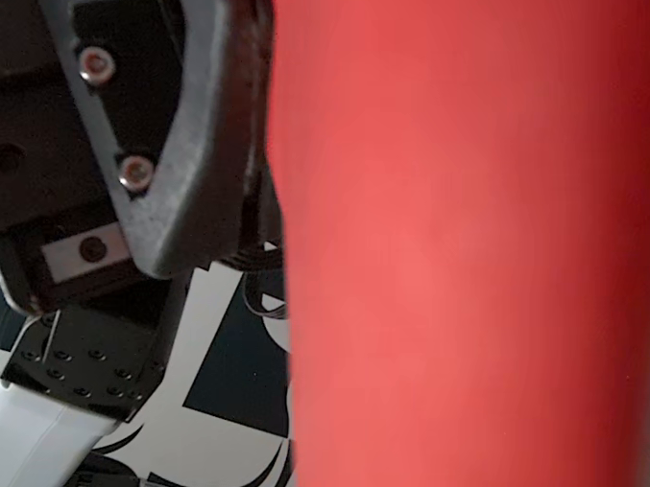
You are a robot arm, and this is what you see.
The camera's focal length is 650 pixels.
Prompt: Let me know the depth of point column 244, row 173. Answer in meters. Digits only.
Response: 0.125

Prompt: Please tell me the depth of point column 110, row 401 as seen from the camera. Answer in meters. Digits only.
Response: 0.294

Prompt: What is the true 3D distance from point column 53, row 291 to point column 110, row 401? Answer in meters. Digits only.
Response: 0.141

